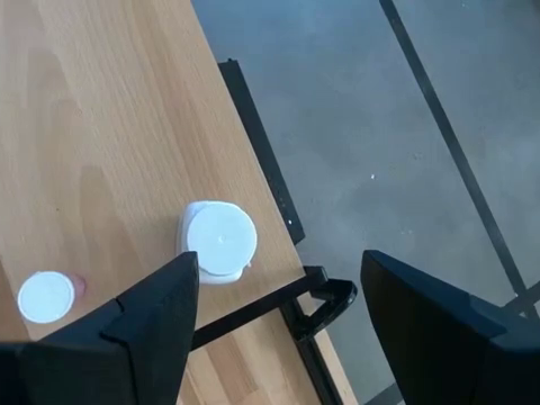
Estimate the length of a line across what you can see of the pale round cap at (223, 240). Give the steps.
True span ~ 3.9 cm
Edge pixels: (202, 208), (242, 268)
Span in pixels = sqrt((242 - 202)**2 + (268 - 208)**2) = 72 px
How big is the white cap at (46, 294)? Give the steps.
True span ~ 2.6 cm
Edge pixels: (46, 271), (46, 322)
Span in pixels = 322 - 271 = 51 px
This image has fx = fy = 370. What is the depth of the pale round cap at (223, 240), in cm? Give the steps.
Distance from the camera = focal length * true span / span in pixels = 370 * 3.9 / 72 = 20.0 cm
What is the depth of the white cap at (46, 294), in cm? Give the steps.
Distance from the camera = focal length * true span / span in pixels = 370 * 2.6 / 51 = 18.9 cm
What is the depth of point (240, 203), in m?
0.290
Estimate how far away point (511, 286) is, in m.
1.693
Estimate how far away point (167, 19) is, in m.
0.302
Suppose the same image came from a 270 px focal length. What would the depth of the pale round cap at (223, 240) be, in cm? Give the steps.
Distance from the camera = focal length * true span / span in pixels = 270 * 3.9 / 72 = 14.6 cm
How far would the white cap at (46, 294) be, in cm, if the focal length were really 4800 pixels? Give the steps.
Distance from the camera = focal length * true span / span in pixels = 4800 * 2.6 / 51 = 244.7 cm
